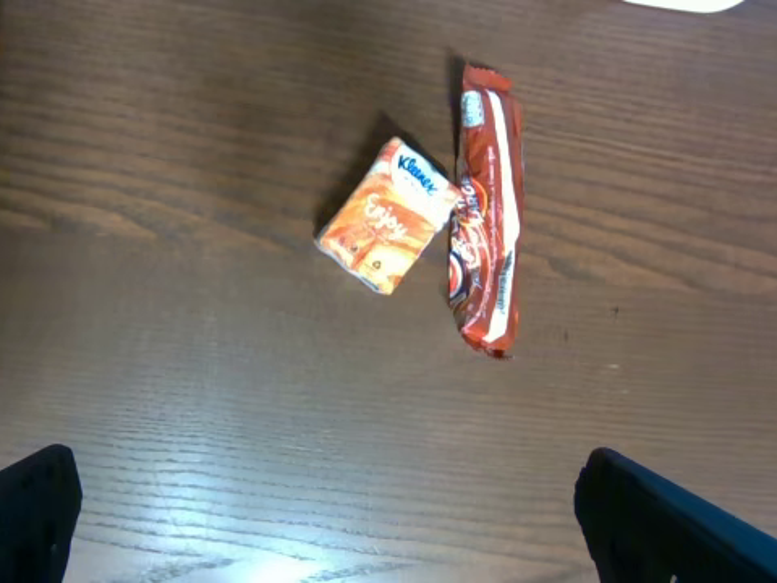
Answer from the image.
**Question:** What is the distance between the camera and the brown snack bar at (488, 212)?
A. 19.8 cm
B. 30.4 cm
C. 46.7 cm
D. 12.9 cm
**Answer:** B.

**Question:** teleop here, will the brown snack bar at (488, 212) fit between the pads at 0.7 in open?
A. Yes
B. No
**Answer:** B.

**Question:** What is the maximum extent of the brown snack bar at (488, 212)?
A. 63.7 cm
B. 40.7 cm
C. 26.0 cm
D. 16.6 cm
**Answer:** D.

